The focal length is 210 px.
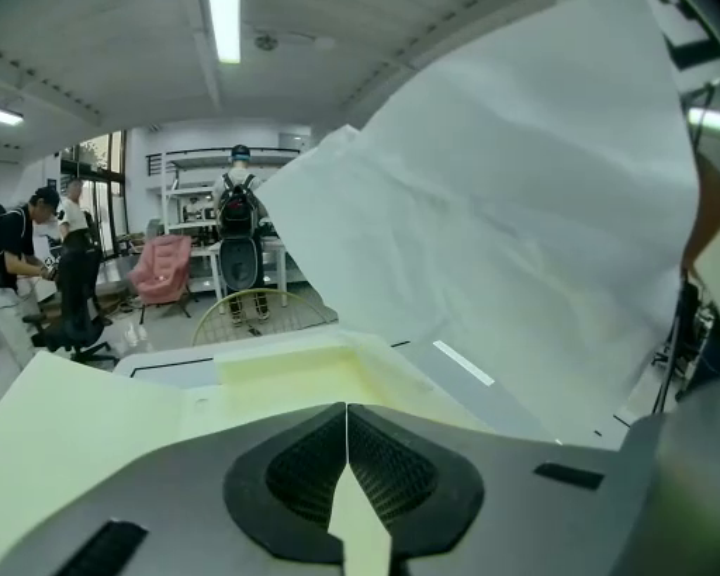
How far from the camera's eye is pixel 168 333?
1520 mm

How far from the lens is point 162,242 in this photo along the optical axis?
188.3cm

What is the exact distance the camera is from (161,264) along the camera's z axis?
185.8 centimetres

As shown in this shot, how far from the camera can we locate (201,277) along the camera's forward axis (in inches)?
100.02

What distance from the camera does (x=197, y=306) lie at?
2.102 metres

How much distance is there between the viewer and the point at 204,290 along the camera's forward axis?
2.267 m

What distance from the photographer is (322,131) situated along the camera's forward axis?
290.7 centimetres

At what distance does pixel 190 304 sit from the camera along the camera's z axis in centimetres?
213.5

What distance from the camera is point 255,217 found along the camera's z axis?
149.6cm
